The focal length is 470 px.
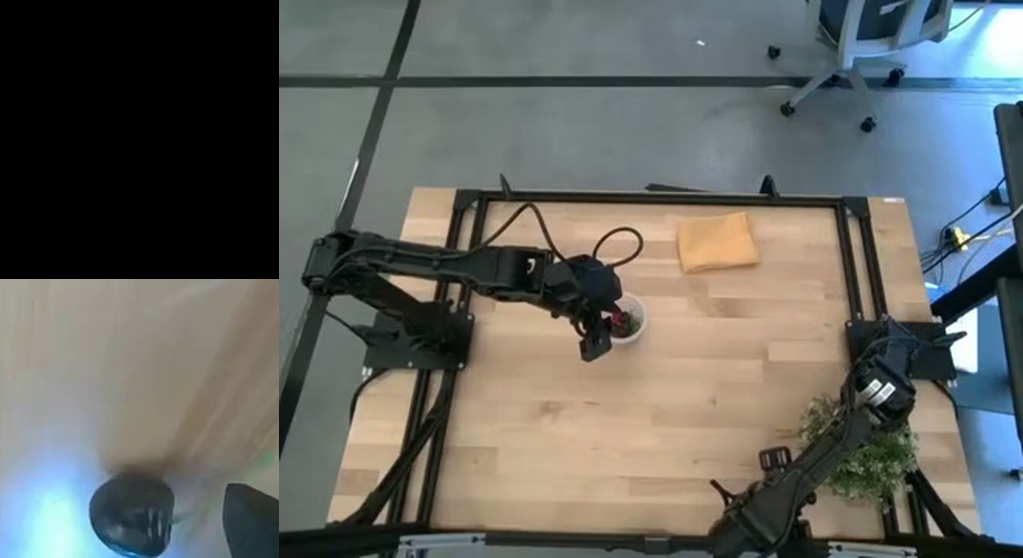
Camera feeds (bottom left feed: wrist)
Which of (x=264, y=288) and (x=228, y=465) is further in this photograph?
(x=228, y=465)

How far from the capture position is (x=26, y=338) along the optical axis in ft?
0.313

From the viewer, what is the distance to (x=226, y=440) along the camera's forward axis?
0.123 m

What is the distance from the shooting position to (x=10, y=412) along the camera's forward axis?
0.374ft

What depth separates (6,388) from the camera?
0.107 m

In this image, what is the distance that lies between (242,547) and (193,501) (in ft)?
0.144

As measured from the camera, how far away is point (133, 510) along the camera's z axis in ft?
0.408

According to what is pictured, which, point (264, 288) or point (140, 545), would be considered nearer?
point (264, 288)

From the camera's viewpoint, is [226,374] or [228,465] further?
[228,465]

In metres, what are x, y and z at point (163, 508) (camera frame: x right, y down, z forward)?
(0.006, 0.025, 0.128)

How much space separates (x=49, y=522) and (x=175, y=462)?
5.7 centimetres

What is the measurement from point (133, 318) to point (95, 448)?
4.5cm

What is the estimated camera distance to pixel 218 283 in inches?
3.39

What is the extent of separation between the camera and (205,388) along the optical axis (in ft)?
0.353

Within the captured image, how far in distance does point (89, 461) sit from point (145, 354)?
0.144ft

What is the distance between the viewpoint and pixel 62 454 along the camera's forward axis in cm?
12.8

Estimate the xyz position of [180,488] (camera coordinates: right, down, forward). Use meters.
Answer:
(0.012, 0.021, 0.142)

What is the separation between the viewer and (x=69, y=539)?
17.2 centimetres

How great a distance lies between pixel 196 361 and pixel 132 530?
0.165ft

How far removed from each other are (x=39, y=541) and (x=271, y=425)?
102mm

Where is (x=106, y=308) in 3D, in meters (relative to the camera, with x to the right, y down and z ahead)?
(-0.007, -0.021, 0.090)
